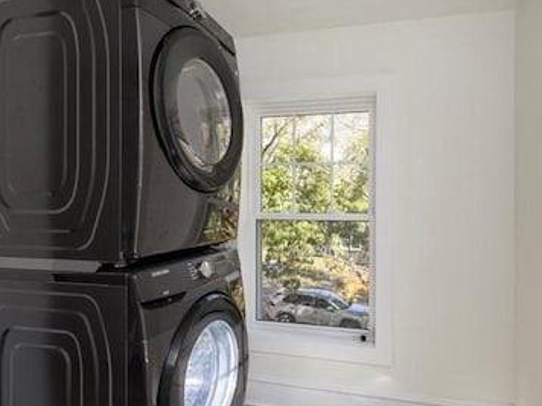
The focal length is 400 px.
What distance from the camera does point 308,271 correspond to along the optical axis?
2514mm

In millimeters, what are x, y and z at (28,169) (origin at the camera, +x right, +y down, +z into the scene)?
(-747, -103, 1348)

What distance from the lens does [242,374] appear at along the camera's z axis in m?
1.68

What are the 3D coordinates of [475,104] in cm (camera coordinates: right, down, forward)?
(111, -53, 204)

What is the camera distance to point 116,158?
1.21m

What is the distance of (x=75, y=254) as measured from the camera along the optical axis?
4.14 feet

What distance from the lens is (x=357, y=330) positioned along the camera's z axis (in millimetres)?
2395

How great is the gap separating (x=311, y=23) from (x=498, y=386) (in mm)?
2267

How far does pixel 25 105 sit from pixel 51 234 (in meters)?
0.42

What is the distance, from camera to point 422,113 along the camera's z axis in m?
2.15

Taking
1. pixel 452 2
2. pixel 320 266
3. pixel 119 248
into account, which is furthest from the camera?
pixel 320 266

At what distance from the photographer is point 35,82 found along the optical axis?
133cm

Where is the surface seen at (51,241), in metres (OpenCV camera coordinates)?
(-0.66, 0.12, 1.30)

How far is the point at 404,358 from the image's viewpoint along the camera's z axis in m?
2.17

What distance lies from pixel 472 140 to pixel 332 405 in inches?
67.3

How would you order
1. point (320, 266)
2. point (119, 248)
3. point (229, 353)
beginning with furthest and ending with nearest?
point (320, 266) > point (229, 353) > point (119, 248)

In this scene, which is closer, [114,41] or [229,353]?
[114,41]

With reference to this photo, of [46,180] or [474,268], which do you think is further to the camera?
[474,268]

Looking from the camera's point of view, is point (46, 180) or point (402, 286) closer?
point (46, 180)

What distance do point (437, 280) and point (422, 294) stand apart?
0.38 ft

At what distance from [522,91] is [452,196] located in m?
0.62

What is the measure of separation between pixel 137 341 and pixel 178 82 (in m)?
0.81

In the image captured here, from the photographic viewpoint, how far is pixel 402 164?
219 centimetres
